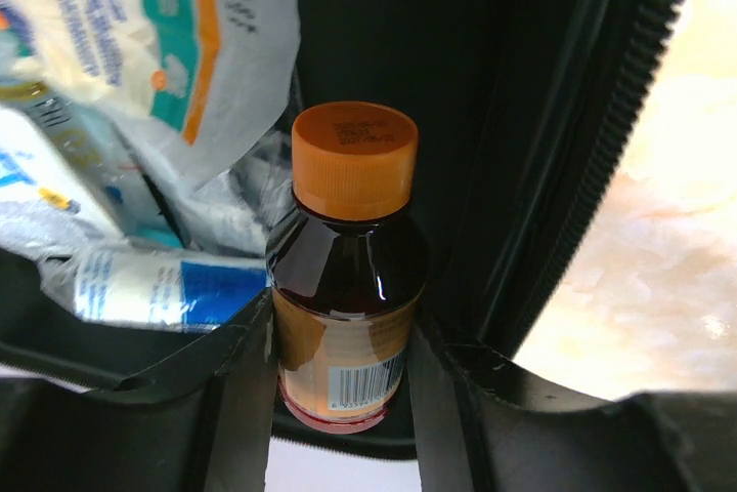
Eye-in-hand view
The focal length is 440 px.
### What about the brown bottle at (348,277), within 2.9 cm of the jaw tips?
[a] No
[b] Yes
a

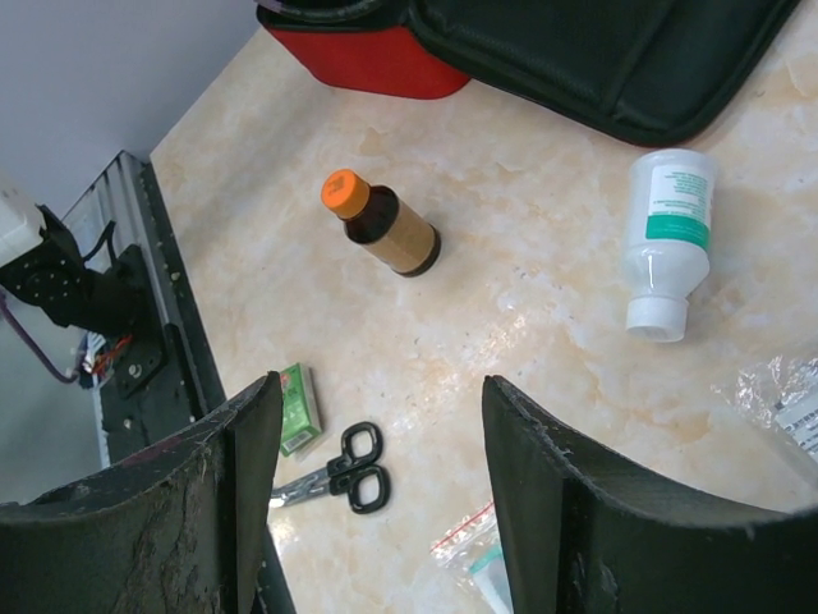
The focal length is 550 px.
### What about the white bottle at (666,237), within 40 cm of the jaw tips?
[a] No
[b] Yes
b

